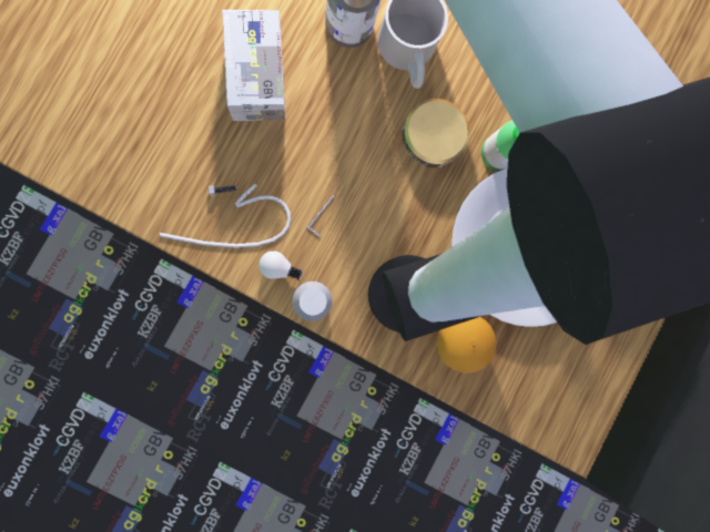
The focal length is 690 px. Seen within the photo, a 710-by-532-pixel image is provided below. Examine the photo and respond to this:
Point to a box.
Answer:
[253, 64]

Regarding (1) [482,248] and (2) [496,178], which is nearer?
(1) [482,248]

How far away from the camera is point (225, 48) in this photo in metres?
0.818

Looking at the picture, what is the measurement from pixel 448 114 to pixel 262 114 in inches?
9.29

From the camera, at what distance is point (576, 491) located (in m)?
1.741

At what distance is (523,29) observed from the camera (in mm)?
259

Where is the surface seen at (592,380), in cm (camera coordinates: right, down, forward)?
(32.2, 15.5, 91.2)

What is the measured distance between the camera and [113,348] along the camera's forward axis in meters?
1.667

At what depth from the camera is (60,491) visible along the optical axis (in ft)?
5.396

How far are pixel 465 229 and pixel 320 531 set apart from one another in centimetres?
108.4

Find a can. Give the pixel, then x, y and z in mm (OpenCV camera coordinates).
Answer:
(435,133), at (103, -169, 872)

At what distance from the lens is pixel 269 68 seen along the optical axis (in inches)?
32.34

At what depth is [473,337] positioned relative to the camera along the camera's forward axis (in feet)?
2.732

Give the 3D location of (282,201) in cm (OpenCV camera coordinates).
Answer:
(-9.3, -8.3, 88.6)

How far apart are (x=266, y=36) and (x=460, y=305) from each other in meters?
0.488

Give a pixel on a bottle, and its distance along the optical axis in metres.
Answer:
(312, 300), 0.760 metres

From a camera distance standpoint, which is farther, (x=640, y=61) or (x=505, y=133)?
(x=505, y=133)

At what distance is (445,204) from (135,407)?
1.079m

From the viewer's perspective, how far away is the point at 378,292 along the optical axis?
2.818 feet
